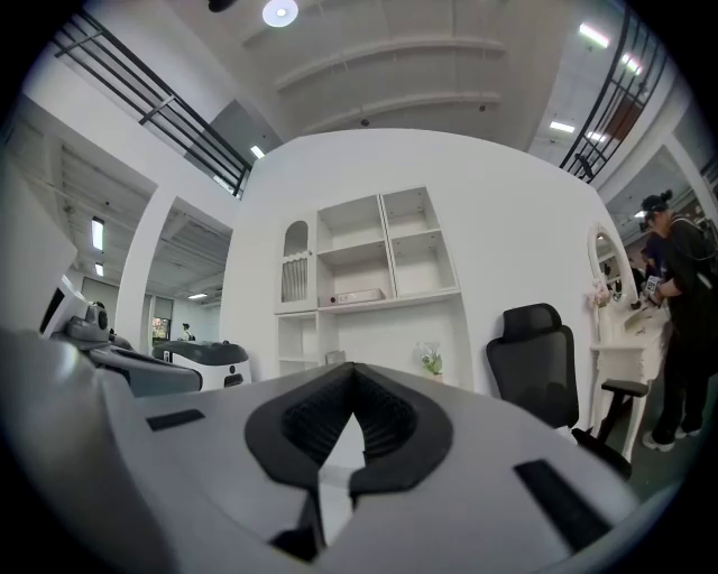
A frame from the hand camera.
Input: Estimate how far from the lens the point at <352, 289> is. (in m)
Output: 1.110
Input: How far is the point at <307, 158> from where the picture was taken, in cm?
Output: 168.5
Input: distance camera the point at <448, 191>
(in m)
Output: 1.090
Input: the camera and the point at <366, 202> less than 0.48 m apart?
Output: No
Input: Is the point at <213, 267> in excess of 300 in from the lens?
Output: No
